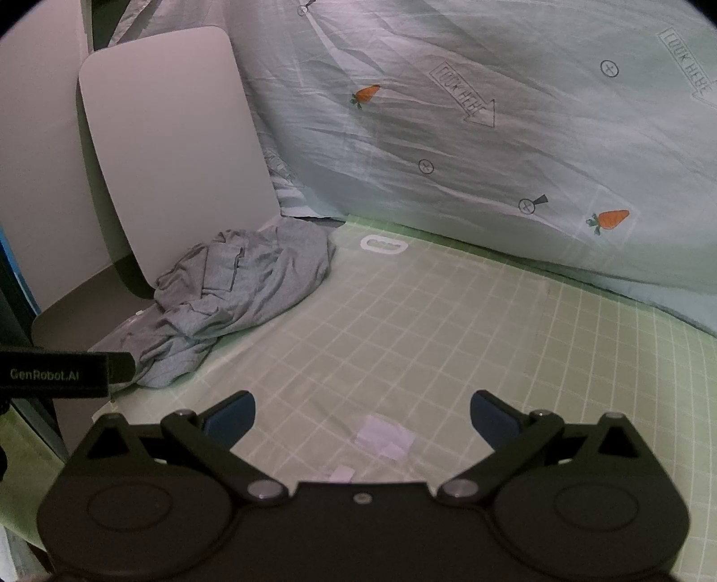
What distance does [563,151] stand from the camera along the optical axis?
1.269ft

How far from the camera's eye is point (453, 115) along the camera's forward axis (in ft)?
1.520

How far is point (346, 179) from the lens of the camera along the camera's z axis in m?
0.648

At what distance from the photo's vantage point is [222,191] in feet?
2.228

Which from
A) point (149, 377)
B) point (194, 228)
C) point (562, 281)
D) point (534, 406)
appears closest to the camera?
point (534, 406)

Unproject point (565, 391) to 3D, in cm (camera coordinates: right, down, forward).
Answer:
(24.1, 9.8, 33.9)

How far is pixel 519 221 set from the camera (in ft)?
1.600

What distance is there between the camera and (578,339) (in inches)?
15.76

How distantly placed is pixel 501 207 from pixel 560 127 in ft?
0.557

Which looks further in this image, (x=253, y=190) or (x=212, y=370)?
(x=253, y=190)

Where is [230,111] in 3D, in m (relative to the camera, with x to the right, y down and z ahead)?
(-0.322, -0.476, 0.649)

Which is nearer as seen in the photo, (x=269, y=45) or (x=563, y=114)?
(x=563, y=114)

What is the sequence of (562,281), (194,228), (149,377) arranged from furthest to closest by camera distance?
(194,228) > (562,281) > (149,377)

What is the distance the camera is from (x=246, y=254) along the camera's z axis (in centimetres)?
57.6

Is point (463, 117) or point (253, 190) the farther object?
point (253, 190)

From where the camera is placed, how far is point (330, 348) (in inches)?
17.34

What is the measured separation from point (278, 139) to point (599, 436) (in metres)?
0.805

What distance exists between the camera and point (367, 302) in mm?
512

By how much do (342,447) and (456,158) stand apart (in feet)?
1.529

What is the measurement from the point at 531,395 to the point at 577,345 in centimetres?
12.2

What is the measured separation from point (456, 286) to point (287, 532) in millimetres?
511

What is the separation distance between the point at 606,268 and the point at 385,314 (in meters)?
0.365

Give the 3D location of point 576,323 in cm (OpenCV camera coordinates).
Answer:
(31.5, 2.0, 42.4)
